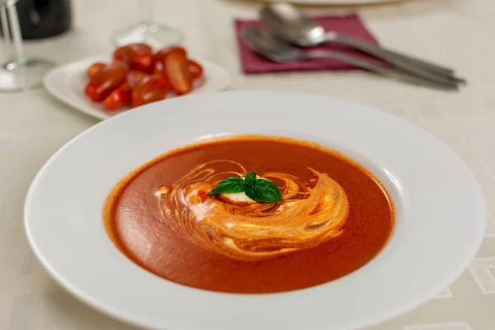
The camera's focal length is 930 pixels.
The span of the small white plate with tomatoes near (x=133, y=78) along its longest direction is 14.9 cm.
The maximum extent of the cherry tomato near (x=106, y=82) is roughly 3.8 cm.
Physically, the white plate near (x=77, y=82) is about 15.4 cm in length.
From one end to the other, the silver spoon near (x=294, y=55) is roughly 20.2 cm.
